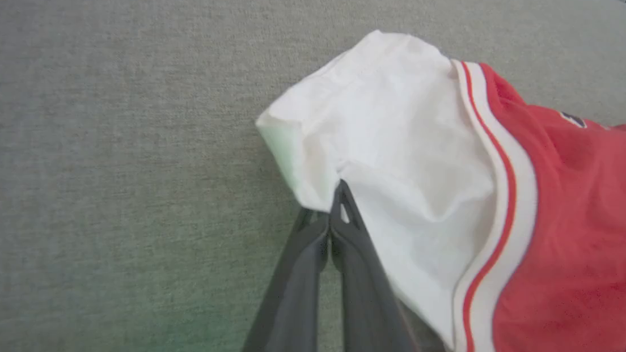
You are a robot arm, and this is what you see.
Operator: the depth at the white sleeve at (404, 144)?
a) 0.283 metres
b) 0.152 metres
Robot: b
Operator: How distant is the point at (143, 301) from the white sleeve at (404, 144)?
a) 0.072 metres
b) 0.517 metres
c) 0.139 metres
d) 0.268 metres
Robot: c
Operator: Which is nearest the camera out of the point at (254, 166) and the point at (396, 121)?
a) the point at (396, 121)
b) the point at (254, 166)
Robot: b
